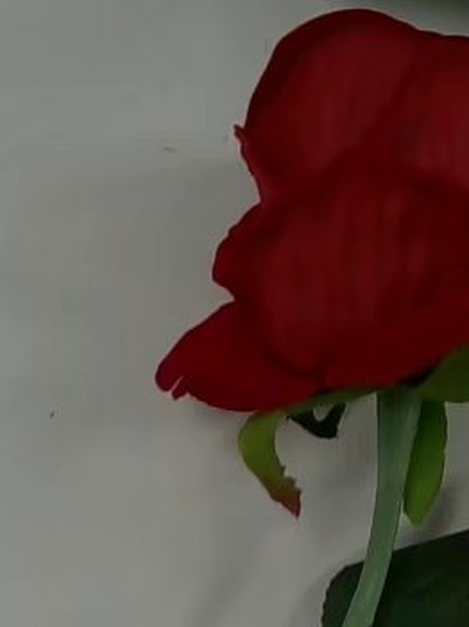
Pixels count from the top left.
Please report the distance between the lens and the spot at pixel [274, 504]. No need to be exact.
about 16 centimeters
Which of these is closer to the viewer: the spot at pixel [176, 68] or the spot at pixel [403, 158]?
the spot at pixel [403, 158]
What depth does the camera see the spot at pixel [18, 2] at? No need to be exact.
about 18 centimeters
